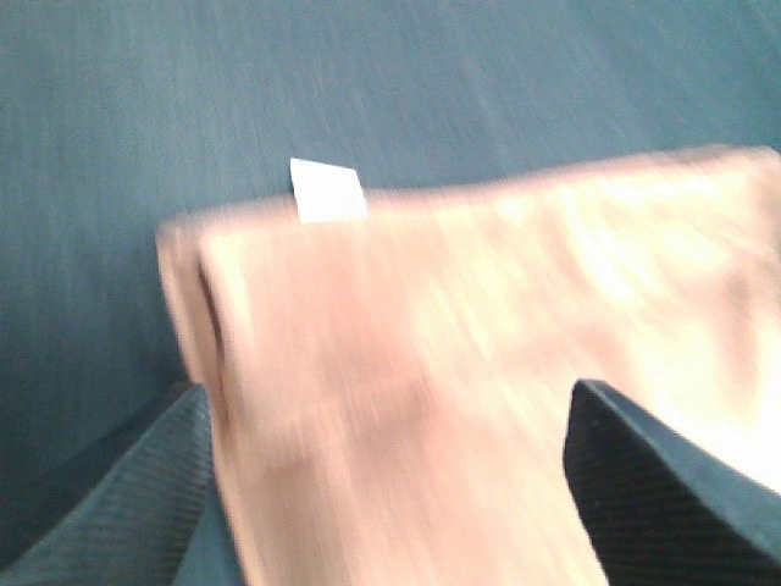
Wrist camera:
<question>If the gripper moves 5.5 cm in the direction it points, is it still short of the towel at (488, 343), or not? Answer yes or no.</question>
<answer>yes</answer>
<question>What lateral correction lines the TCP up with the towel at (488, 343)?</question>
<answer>1.5 in to the right</answer>
